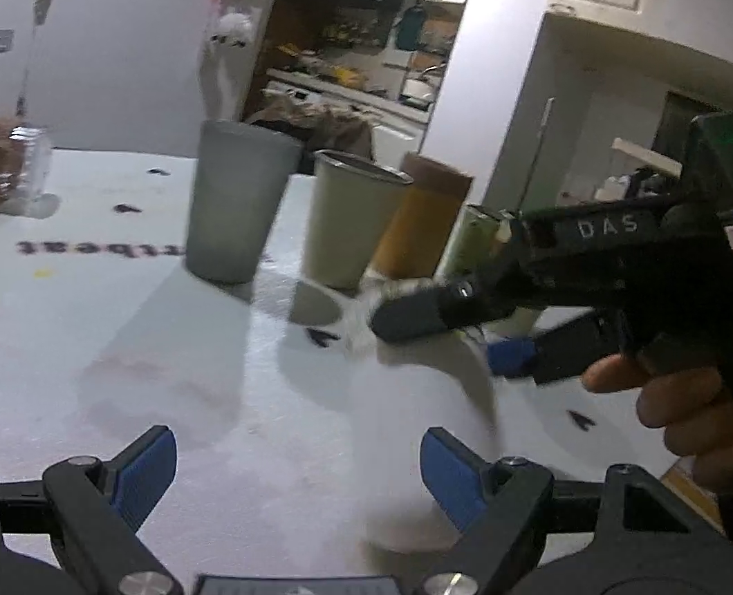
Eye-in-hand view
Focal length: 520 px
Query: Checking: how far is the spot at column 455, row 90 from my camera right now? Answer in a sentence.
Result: Relative to the camera, the spot at column 455, row 90 sits at a depth of 80.7 inches.
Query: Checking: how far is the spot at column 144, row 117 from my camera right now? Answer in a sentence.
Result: Relative to the camera, the spot at column 144, row 117 sits at a depth of 45.3 inches.
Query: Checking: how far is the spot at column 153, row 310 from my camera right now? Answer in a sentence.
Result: Relative to the camera, the spot at column 153, row 310 sits at a depth of 11.9 inches.
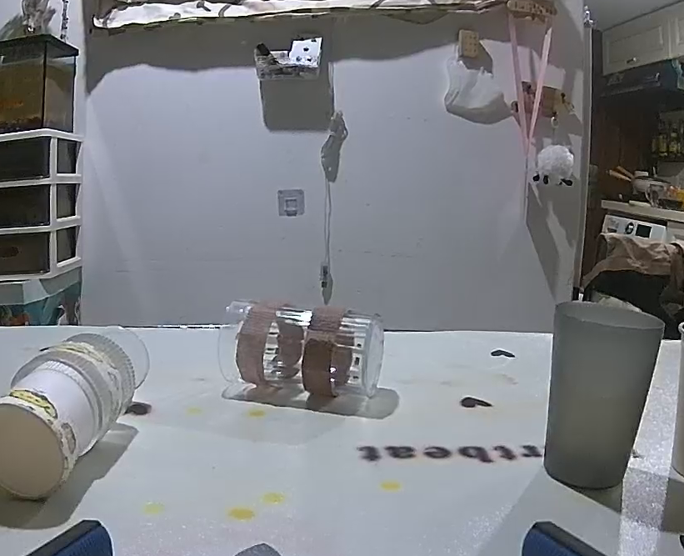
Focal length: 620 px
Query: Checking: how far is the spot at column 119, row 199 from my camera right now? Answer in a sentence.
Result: Relative to the camera, the spot at column 119, row 199 sits at a depth of 50.4 inches.
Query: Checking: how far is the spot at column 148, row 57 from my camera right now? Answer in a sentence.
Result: Relative to the camera, the spot at column 148, row 57 sits at a depth of 48.7 inches.
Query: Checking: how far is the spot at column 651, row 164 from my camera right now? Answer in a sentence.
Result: Relative to the camera, the spot at column 651, row 164 sits at a depth of 133.0 inches.
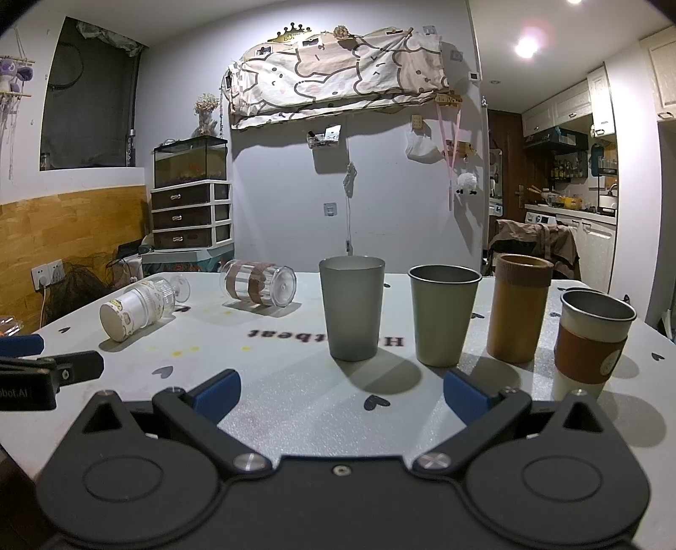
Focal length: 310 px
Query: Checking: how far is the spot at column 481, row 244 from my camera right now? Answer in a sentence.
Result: Relative to the camera, the spot at column 481, row 244 sits at a depth of 48.1 inches.
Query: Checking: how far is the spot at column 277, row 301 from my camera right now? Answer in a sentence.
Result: Relative to the camera, the spot at column 277, row 301 sits at a depth of 20.4 inches.
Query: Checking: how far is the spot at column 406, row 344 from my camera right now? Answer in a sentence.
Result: Relative to the camera, the spot at column 406, row 344 sits at a depth of 15.5 inches.
